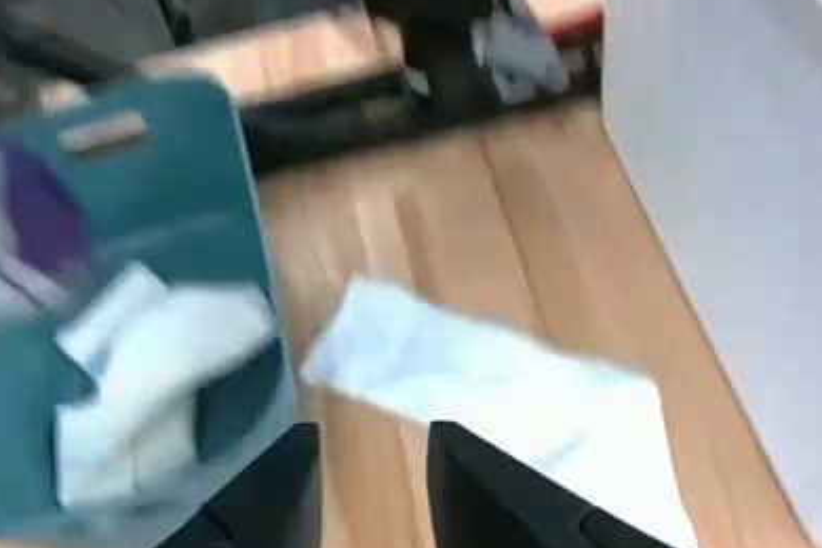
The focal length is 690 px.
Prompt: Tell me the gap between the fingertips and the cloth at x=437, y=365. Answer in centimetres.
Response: 31.6 centimetres.

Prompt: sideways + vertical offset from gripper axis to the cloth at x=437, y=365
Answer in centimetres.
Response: Right 5.6 centimetres, down 10.3 centimetres.

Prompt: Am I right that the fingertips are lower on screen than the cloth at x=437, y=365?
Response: Yes.

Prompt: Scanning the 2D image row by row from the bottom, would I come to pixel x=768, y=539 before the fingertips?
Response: Yes.

